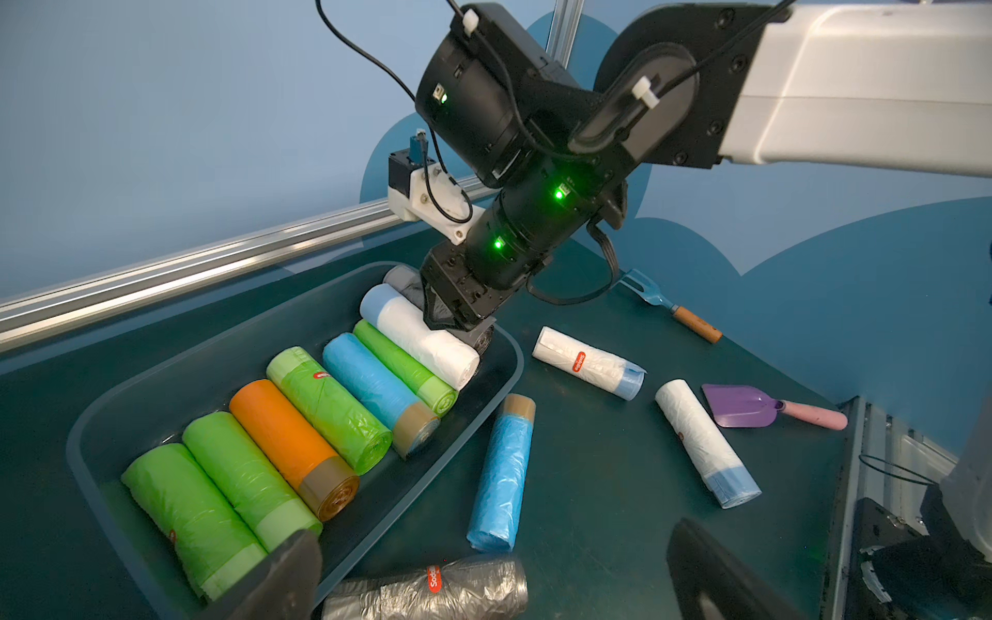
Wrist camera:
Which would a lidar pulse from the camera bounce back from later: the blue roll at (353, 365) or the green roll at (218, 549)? the blue roll
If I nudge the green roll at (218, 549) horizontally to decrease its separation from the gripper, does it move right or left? right
